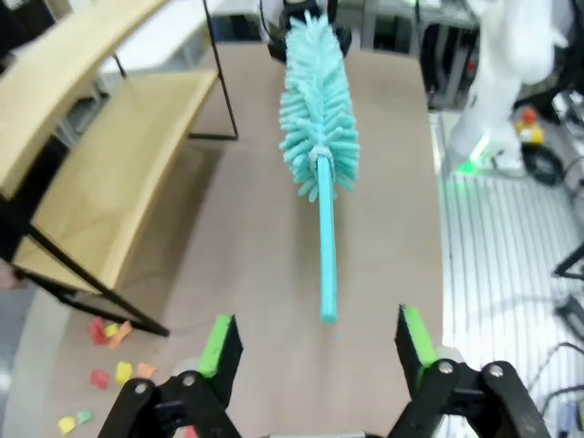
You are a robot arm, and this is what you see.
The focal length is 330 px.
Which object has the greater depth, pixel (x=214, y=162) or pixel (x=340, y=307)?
Pixel (x=214, y=162)
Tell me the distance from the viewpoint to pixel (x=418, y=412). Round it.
8cm
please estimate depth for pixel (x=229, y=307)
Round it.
47cm
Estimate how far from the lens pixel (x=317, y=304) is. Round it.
47cm
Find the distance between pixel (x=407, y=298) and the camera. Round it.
47cm
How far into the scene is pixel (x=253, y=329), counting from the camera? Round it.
45cm
